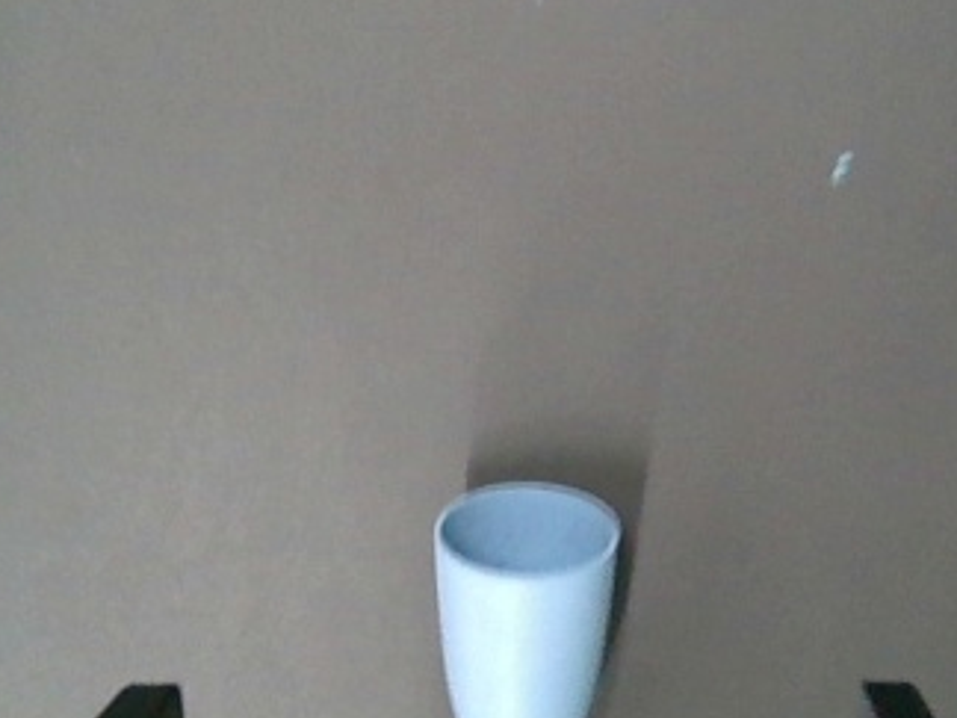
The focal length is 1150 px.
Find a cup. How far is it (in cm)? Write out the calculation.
Position in the image: (524, 551)
Edge pixels: (441, 626), (606, 626)
Apparent span = 606 - 441 = 165 px
Actual span ≈ 6.9 cm
Depth = focal length * actual span / apparent span = 1150 * 6.9 / 165 = 48.1 cm
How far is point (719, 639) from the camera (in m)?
0.547
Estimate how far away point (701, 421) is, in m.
0.522
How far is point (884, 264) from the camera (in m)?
0.512
